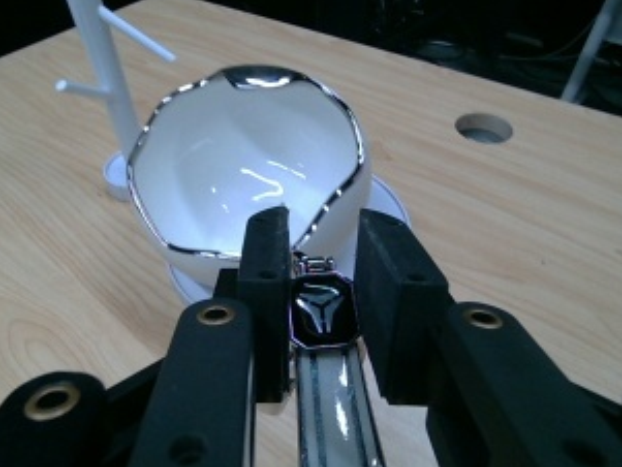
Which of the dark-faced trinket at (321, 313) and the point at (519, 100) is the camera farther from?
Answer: point at (519, 100)
